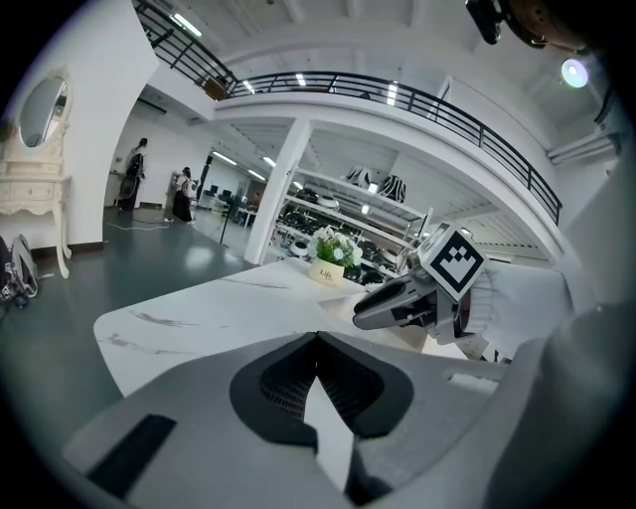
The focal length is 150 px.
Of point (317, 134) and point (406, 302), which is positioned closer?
point (406, 302)

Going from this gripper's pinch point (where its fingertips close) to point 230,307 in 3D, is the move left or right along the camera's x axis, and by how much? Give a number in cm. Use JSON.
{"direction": "left", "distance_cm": 15.7}

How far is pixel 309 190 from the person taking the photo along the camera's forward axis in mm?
2199

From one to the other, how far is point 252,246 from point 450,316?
7.811 feet

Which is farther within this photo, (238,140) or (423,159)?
(238,140)

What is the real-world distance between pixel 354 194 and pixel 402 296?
2198mm

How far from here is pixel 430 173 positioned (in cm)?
207.6

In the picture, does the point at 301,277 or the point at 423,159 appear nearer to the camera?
the point at 301,277

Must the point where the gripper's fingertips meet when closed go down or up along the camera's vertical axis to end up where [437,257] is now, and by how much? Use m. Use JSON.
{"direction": "up", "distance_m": 0.051}

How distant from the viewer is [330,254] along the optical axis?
0.485 metres

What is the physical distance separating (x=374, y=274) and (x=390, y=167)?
2.236 m

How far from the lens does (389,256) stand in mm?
1939

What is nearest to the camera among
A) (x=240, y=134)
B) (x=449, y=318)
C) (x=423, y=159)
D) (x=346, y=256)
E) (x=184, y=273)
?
(x=449, y=318)

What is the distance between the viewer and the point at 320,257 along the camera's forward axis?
0.506m

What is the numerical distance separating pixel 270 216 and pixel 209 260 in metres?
1.103

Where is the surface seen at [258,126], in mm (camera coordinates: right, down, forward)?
(-1315, -2907, 2647)

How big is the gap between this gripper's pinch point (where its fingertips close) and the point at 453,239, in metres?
0.156

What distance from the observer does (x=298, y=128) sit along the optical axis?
5.878ft

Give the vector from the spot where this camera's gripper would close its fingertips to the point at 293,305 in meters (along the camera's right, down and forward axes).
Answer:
(-0.059, 0.055, 0.204)

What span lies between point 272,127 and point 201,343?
3.869 meters

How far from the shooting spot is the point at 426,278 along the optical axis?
6.23 inches

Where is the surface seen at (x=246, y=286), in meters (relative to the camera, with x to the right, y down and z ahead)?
(-0.157, 0.070, 0.314)

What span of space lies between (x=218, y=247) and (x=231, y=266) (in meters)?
0.776

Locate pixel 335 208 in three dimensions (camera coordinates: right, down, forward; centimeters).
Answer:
(27.3, -71.4, 220.1)

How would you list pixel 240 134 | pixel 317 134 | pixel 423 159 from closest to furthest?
pixel 423 159 < pixel 317 134 < pixel 240 134

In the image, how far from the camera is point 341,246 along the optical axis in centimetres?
49.4

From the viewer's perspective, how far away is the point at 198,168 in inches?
136.30
